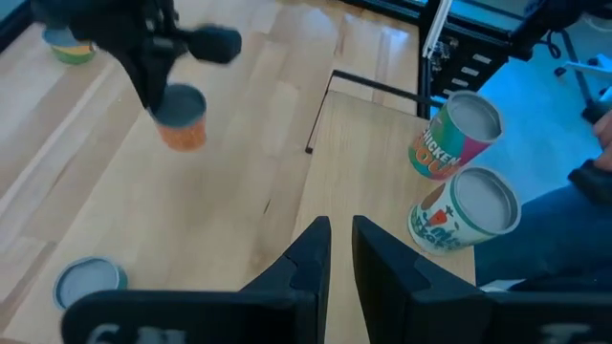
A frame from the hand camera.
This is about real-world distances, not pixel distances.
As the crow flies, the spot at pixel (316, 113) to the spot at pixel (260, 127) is 10.8 cm.
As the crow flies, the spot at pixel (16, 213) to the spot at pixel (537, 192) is 210.3 cm.
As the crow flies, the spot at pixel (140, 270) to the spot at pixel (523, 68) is 273.9 cm.
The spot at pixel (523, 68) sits 225.1 cm from the camera.
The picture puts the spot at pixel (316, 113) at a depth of 56.7 cm.
